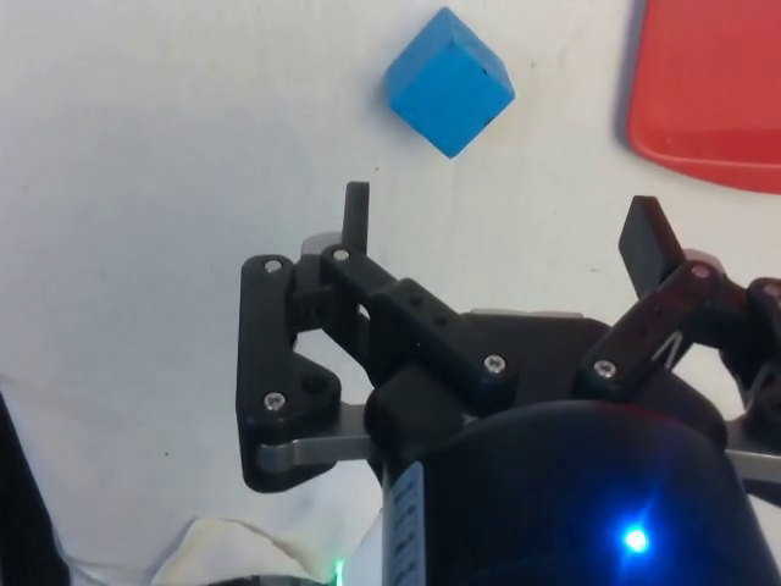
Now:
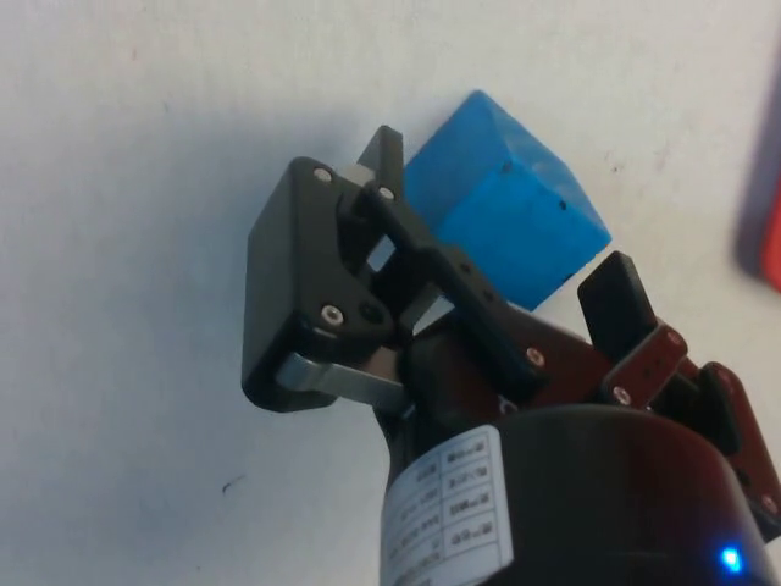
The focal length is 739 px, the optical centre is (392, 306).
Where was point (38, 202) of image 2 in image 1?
[175, 66]
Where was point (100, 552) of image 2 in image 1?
[187, 332]
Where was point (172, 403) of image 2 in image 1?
[244, 217]
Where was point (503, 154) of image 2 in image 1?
[449, 38]
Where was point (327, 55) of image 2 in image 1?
out of view
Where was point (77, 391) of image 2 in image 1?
[185, 203]
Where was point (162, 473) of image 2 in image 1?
[234, 271]
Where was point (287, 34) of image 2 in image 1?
out of view
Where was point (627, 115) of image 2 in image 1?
[539, 28]
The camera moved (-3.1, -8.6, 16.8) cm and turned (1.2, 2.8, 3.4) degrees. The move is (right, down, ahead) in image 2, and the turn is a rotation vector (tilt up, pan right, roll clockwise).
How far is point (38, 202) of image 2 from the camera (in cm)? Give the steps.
Same point in image 1: (175, 66)
Lens distortion: small
Without the rotation = (175, 66) rotated by (-1.2, -2.8, -3.4) degrees = (123, 94)
Disparity in y = 94 - 202 = -108 px
Pixels from centre = 94 - 306 = -212 px
Depth = (focal length * move down - pixels from centre * move ahead) / disparity = (739 * (-8.6) - (-212) * 16.8) / (-108) = (-6355.4 - (-3561.6)) / (-108) = -2793.8 / (-108) = 25.9 cm
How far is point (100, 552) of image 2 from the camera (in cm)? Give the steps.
Same point in image 1: (187, 332)
Lens distortion: small
Without the rotation = (187, 332) rotated by (-1.2, -2.8, -3.4) degrees = (150, 361)
Disparity in y = 361 - 552 = -191 px
Pixels from centre = 361 - 306 = 55 px
Depth = (focal length * move down - pixels from centre * move ahead) / disparity = (739 * (-8.6) - 55 * 16.8) / (-191) = (-6355.4 - 924) / (-191) = -7279.4 / (-191) = 38.1 cm
